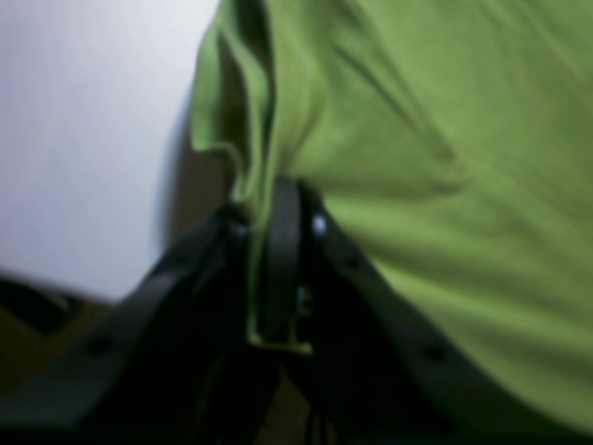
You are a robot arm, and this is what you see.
**Question:** Roughly how far is the point at (455, 92) from the point at (45, 155) in the actual scene? Reply in plain English.
**Answer:** Measured in 3D, the distance from the point at (455, 92) to the point at (45, 155) is 18.6 centimetres.

**Question:** does the point at (564, 29) exceed 10 centimetres in distance from the camera
Return a boolean.
**Answer:** true

**Question:** distance camera the point at (45, 155)
Reply in plain English.
**Answer:** The distance from the camera to the point at (45, 155) is 15.5 centimetres.

**Question:** What depth would a depth sensor at the camera report for the point at (566, 244)? Reply in plain English.
**Answer:** In this image, the depth of the point at (566, 244) is roughly 20.1 centimetres.

